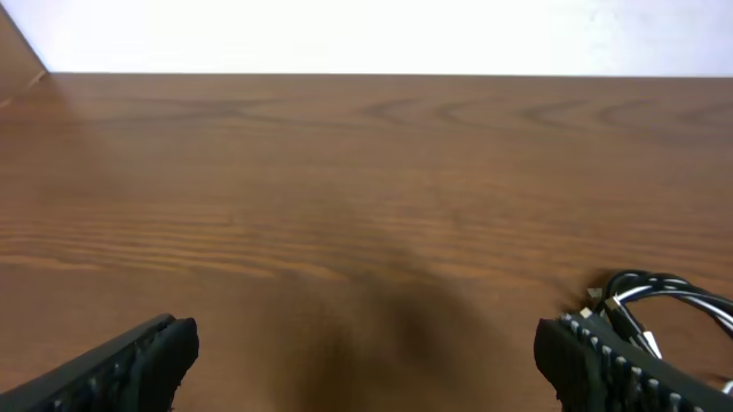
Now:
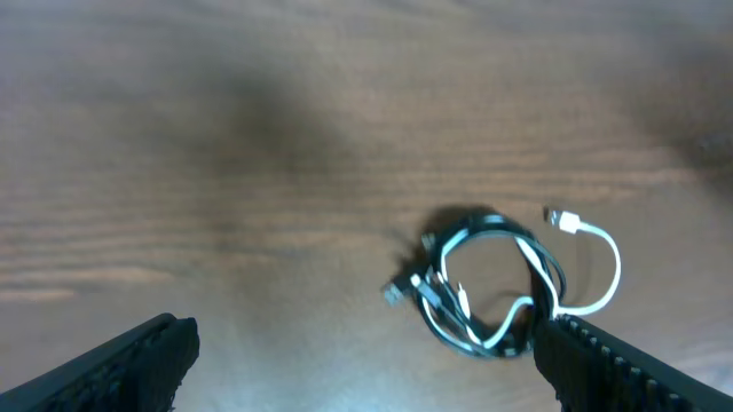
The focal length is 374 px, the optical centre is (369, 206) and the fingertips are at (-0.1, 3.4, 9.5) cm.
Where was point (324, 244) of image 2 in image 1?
[484, 279]
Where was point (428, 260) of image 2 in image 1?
[598, 306]
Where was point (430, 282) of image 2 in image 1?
[603, 317]
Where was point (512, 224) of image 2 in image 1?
[701, 291]
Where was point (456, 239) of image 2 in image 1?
[635, 290]
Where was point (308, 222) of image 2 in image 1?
[469, 260]
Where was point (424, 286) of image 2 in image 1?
[596, 319]
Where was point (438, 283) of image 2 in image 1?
[616, 318]
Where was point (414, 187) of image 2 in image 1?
[574, 248]
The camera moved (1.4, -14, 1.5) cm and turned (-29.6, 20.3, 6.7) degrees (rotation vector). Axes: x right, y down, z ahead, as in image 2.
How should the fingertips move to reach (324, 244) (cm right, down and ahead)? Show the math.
Match in image 1: (484, 279)
Lens distortion: small
Without the rotation = (484, 279) rotated by (29.6, -20.3, -6.7) degrees = (343, 74)
Shift in y = 74 - 244 = -170 px
Pixels from centre = 74 - 206 = -132 px
Depth = (focal length * move down - pixels from centre * move ahead) / shift = (374 * (-14) - (-132) * 1.5) / (-170) = (-5236 - (-198)) / (-170) = -5038 / (-170) = 29.6 cm
Right of the camera = (x - centre x) * depth / focal length = (324 - 369) * 29.6 / 374 = -3.6 cm
Down from the camera = (y - centre y) * depth / focal length = (244 - 206) * 29.6 / 374 = 3.0 cm
Offset = (right, down, depth) - fingertips = (-3.6, 3.0, 29.6) - (-0.1, 3.4, 9.5) = (-3.5, -0.4, 20.1) cm
Is that point where the fingertips would close? no
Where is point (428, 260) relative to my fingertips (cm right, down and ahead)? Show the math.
Match in image 1: (598, 306)
Lens distortion: small
Without the rotation = (598, 306) rotated by (29.6, -20.3, -6.7) degrees = (441, 89)
Shift in y = 89 - 260 = -171 px
Pixels from centre = 89 - 206 = -117 px
Depth = (focal length * move down - pixels from centre * move ahead) / shift = (374 * (-14) - (-117) * 1.5) / (-171) = (-5236 - (-175.5)) / (-171) = -5060.5 / (-171) = 29.6 cm
Right of the camera = (x - centre x) * depth / focal length = (428 - 369) * 29.6 / 374 = 4.7 cm
Down from the camera = (y - centre y) * depth / focal length = (260 - 206) * 29.6 / 374 = 4.3 cm
Offset = (right, down, depth) - fingertips = (4.7, 4.3, 29.6) - (-0.1, 3.4, 9.5) = (4.8, 0.9, 20.1) cm
Is that point where the fingertips would close? no
